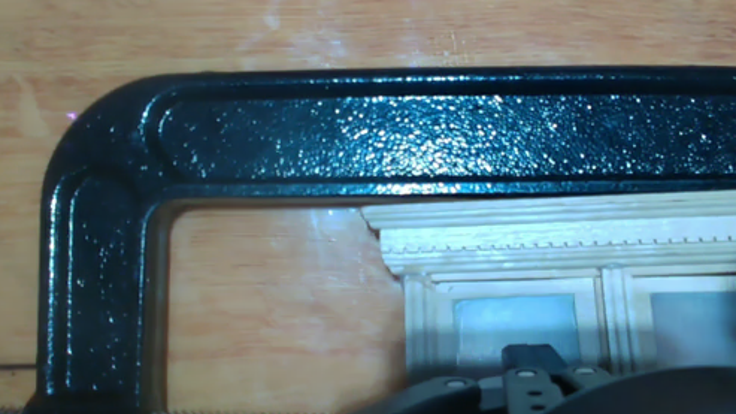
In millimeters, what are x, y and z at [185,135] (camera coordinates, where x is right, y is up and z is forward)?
(-62, 25, 236)

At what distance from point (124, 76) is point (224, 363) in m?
0.109

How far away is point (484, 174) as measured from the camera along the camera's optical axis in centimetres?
22.6

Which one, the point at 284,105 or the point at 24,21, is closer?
the point at 284,105

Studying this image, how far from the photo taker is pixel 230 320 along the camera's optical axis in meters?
0.243

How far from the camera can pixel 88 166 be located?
236mm

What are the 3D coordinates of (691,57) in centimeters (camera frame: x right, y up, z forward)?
(11.8, 5.4, 23.9)

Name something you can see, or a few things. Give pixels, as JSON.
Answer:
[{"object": "window", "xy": [615, 251]}]

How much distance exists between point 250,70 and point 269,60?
1.5 cm

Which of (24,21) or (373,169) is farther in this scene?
(24,21)

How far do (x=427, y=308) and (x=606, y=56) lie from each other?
0.373ft

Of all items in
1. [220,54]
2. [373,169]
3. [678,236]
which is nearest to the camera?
[678,236]

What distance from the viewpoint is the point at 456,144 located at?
229 mm

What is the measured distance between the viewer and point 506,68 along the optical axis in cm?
23.1

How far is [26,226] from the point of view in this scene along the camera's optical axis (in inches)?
9.85

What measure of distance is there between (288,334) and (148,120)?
0.088 m

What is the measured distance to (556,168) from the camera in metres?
0.226

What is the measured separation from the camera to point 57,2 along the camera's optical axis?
257 millimetres
